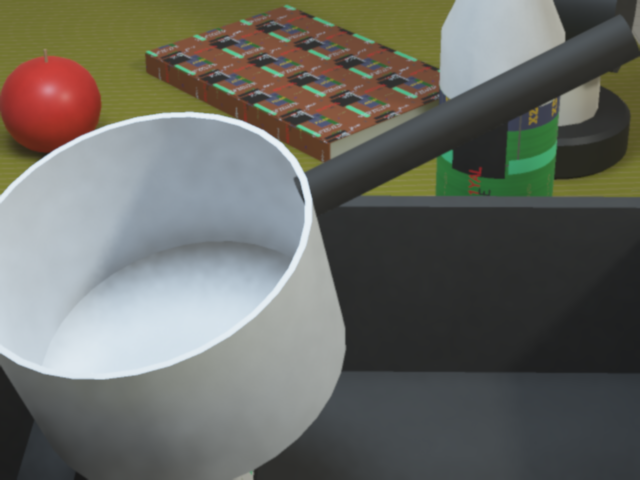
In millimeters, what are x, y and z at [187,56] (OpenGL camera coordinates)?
(-115, 160, -1337)

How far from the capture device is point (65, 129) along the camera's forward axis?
1.186 m

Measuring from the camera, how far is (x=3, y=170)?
1.197 meters

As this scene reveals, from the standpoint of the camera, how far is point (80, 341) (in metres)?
0.814

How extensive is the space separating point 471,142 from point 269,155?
223mm

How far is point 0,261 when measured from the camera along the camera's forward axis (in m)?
0.768

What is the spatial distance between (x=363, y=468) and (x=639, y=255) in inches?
8.14

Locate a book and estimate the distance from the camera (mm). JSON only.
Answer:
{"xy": [300, 80], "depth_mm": 1292}

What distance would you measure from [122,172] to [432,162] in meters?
0.443

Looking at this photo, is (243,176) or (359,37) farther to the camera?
(359,37)

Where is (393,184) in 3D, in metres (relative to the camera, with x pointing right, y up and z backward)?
(0.056, 0.042, -1.173)

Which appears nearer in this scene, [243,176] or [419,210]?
[243,176]

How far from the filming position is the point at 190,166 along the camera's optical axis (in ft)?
2.642

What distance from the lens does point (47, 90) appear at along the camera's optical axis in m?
1.176

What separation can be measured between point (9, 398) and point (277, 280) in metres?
0.165

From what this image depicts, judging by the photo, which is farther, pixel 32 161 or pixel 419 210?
pixel 32 161

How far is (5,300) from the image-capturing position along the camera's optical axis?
772 millimetres

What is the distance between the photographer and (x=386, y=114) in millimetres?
1234
